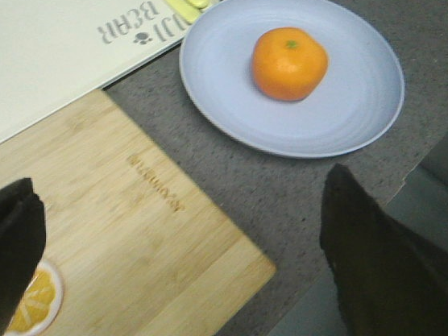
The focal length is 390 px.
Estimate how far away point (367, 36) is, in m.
0.427
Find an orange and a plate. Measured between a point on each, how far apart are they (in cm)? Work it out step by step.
Orange: at (290, 62), depth ≈ 36.3 cm
Plate: at (354, 105), depth ≈ 39.6 cm
Difference across the image ≈ 8.1 cm
Depth difference = 39.6 − 36.3 = 3.3 cm
Distance = √(difference across the image² + depth difference²) = √(8.1² + 3.3²) = 8.7 cm
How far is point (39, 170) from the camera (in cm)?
34.7
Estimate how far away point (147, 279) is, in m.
0.300
